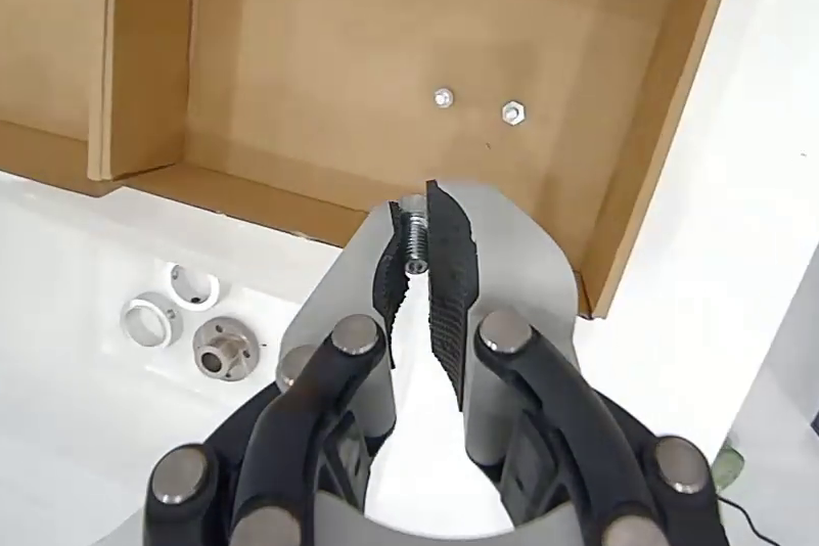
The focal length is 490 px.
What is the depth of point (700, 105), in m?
0.297
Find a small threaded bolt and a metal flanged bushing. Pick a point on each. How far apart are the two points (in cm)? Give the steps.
Small threaded bolt: at (412, 239), depth: about 12.7 cm
Metal flanged bushing: at (221, 347), depth: about 38.1 cm
Offset in the image plane: about 19.8 cm
Depth offset = 38.1 - 12.7 = 25.4 cm
Total distance = sqrt(offset in the image plane^2 + depth offset^2) = sqrt(19.8^2 + 25.4^2) = 32.2 cm
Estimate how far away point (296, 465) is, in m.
0.067
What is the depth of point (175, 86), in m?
0.337
